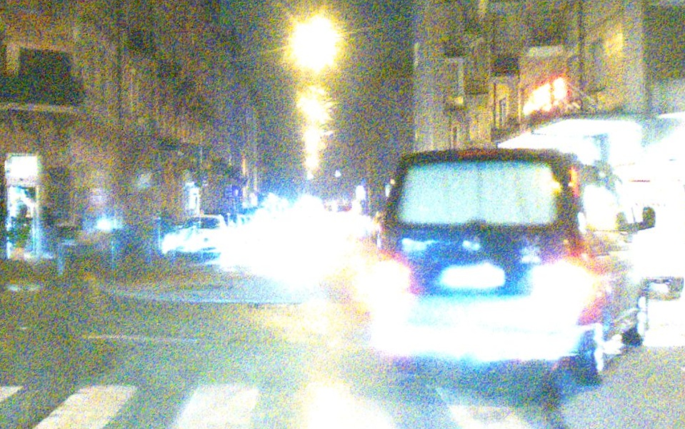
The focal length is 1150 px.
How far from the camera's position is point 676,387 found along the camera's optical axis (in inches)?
375

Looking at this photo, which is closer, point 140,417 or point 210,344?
point 140,417

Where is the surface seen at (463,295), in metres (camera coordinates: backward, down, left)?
(-9.36, 0.63, -0.98)

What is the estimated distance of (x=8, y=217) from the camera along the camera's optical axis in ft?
113

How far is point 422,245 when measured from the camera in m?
9.37

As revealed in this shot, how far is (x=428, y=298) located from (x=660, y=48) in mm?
22287

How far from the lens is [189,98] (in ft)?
217

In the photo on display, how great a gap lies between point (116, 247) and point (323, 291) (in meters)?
28.0

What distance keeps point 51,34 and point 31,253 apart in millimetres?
6494

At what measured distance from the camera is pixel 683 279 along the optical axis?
18325mm

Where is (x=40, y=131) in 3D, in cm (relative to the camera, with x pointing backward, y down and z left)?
(-3605, -246, 947)

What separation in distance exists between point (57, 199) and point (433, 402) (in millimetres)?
29207

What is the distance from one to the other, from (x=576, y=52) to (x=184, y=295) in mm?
19813

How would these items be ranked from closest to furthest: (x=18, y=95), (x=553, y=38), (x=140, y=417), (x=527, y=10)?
(x=140, y=417) → (x=18, y=95) → (x=553, y=38) → (x=527, y=10)

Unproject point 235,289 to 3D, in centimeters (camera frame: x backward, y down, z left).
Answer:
(-1945, 120, 181)

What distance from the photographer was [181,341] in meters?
12.8

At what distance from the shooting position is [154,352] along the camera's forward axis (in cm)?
1183

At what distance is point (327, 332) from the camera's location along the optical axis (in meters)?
13.7

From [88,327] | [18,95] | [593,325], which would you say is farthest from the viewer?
[18,95]

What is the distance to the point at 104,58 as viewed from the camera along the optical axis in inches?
1743

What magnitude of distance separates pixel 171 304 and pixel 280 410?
9644mm

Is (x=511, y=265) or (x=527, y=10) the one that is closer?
(x=511, y=265)

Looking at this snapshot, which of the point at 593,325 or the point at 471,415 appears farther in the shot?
the point at 593,325
